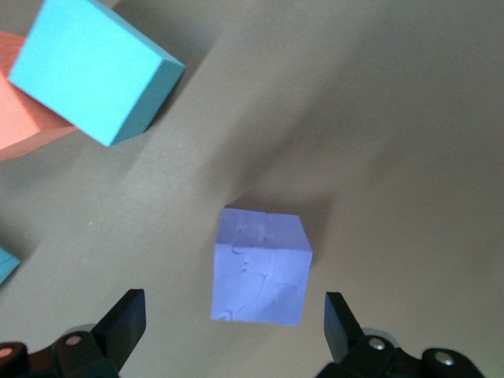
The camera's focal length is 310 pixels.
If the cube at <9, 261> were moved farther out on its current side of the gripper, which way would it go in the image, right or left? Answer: Left
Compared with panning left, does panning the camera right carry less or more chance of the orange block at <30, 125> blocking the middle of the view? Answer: Less
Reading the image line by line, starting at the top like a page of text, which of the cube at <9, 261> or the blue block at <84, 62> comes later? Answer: The cube
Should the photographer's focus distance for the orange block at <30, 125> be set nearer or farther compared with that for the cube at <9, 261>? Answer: Nearer
